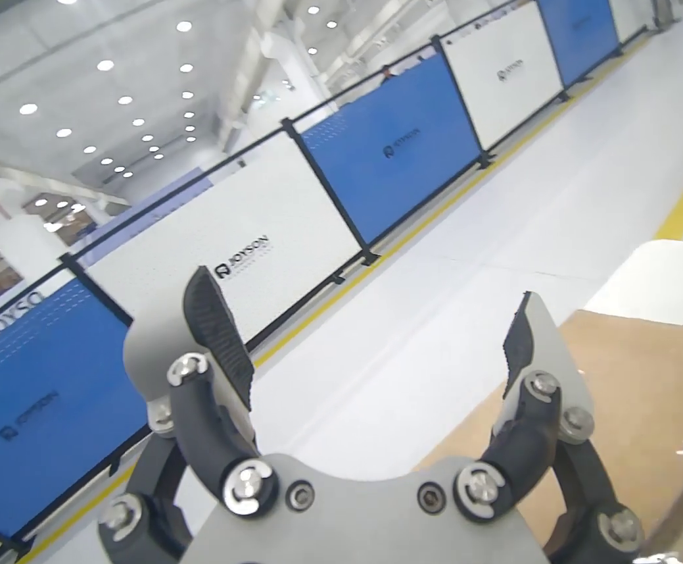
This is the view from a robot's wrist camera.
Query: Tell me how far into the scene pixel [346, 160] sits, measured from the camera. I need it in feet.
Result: Approximately 7.4 feet.
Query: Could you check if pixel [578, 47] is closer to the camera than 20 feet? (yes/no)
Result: Yes.
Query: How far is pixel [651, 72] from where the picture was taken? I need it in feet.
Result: The depth is 7.8 feet.
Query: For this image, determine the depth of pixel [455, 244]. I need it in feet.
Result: 6.5 feet or so.
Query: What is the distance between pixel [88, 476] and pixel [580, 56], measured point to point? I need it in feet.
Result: Approximately 17.8 feet.
